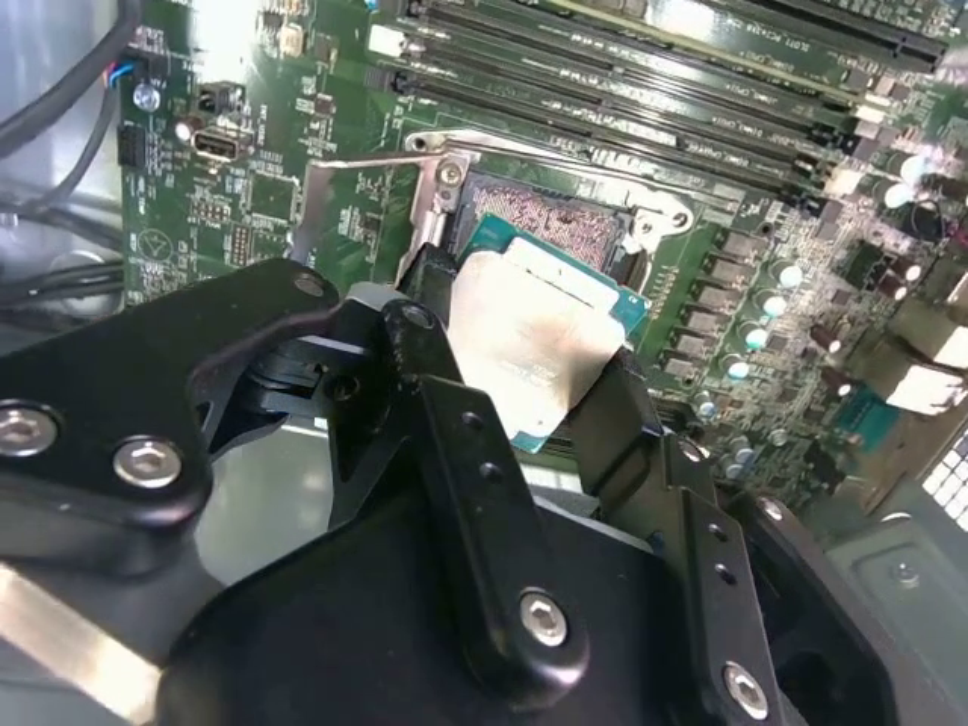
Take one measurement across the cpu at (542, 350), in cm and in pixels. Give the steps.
Actual span: about 4.1 cm
Endpoints: (452, 299), (594, 380)
Span in the image = sqrt((594 - 452)^2 + (380 - 299)^2) = 163 px
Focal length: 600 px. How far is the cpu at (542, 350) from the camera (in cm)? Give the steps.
Depth = focal length * actual span / span in the image = 600 * 4.1 / 163 = 15.1 cm
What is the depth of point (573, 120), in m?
0.194
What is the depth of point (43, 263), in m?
0.235
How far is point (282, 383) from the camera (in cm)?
10.5
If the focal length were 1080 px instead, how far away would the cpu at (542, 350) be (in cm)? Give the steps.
Depth = focal length * actual span / span in the image = 1080 * 4.1 / 163 = 27.2 cm
